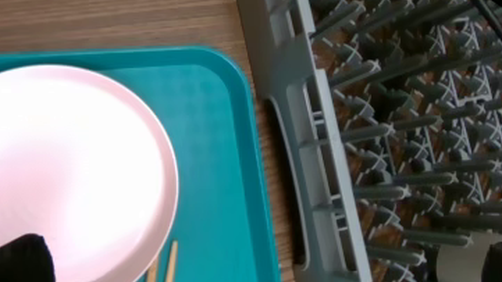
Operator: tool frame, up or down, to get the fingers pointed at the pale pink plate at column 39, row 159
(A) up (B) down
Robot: (B)
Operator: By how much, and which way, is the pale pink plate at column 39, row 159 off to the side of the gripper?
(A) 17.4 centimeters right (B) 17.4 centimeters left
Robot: (B)
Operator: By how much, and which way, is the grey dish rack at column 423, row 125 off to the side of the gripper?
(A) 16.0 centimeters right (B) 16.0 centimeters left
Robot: (A)
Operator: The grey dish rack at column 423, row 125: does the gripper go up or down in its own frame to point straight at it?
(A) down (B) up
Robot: (A)
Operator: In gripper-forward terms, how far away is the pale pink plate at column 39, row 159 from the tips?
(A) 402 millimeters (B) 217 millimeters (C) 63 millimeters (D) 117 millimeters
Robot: (B)
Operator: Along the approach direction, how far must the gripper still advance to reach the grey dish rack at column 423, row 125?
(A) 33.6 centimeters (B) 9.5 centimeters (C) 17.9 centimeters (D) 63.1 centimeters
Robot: (A)
